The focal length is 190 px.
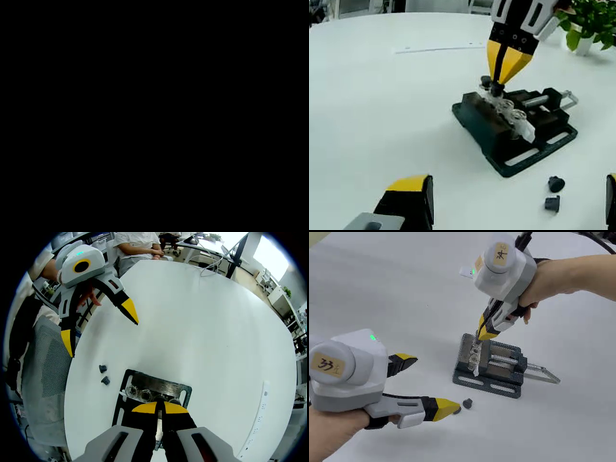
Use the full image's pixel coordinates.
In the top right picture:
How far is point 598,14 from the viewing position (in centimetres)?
49.3

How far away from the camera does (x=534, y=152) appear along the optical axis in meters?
0.225

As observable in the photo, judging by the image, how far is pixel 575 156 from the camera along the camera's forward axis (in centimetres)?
21.9

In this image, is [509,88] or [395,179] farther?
[509,88]

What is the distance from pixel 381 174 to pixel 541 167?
0.188 m

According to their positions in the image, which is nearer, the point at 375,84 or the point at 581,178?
the point at 581,178

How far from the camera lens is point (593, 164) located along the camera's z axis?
0.205 metres

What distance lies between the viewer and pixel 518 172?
200 millimetres

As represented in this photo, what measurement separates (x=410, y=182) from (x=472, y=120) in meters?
0.138

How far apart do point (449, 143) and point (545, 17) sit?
0.596 feet

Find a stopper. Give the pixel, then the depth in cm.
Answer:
(486, 80), 23.5 cm

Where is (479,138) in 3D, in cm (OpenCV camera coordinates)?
(2.0, 2.8, 22.2)

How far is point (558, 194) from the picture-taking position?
173 mm

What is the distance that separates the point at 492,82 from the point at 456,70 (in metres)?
0.199

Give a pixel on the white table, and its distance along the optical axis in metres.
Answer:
(359, 95), 0.296 metres

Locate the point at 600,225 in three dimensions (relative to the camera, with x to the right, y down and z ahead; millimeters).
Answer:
(135, 128, 133)

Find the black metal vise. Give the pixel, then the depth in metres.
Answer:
[501, 145], 0.200 metres

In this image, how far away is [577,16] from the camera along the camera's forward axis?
54.3 cm

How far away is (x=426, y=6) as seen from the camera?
3.556ft

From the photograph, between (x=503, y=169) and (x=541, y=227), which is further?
(x=503, y=169)
